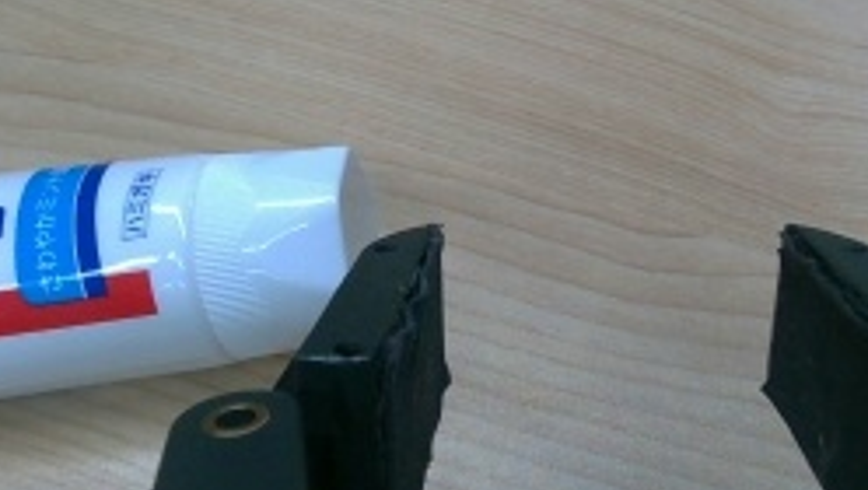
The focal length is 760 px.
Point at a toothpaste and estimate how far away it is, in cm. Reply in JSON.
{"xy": [50, 274], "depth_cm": 12.6}
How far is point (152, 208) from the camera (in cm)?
12.8
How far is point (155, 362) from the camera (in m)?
0.134
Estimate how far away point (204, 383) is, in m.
0.150
